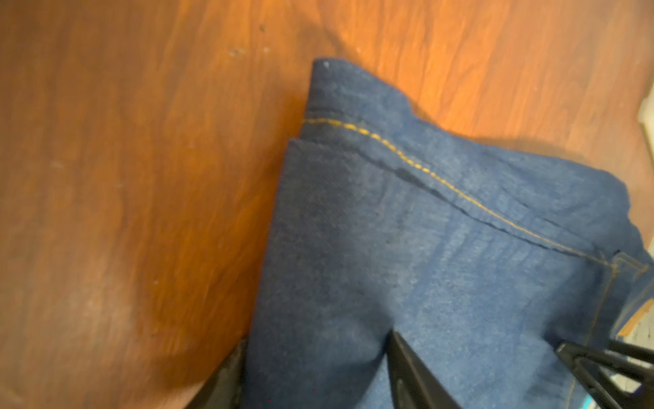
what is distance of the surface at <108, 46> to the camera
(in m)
Around 0.060m
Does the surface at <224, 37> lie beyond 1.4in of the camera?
Yes
